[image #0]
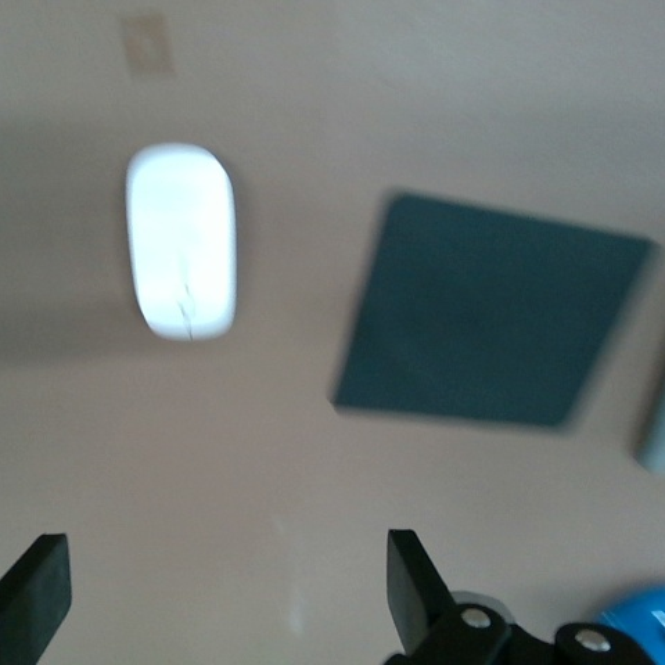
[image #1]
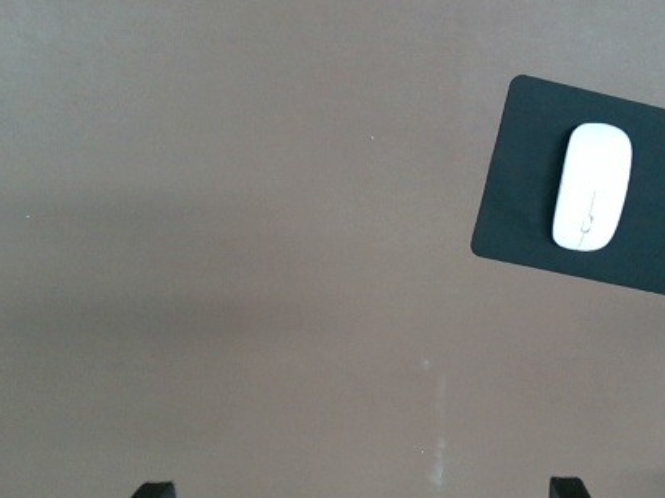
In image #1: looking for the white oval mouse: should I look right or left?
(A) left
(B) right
(B) right
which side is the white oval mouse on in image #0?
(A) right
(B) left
(B) left
